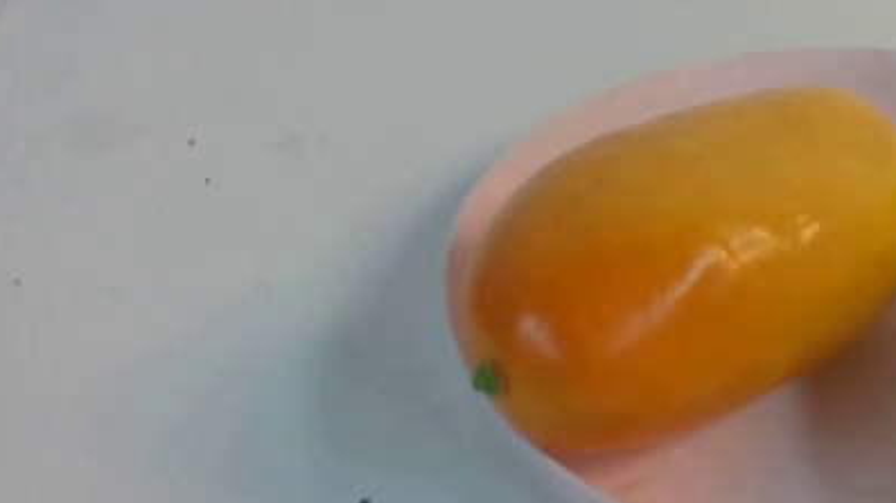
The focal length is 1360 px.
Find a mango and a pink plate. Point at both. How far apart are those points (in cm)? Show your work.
Mango: at (682, 262), depth: about 26.0 cm
Pink plate: at (829, 492), depth: about 28.3 cm
Offset in the image plane: about 5.7 cm
Depth offset = 28.3 - 26.0 = 2.3 cm
Distance = sqrt(offset in the image plane^2 + depth offset^2) = sqrt(5.7^2 + 2.3^2) = 6.1 cm
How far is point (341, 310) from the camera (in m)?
0.342
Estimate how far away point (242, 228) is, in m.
0.371
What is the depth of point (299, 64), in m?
0.433
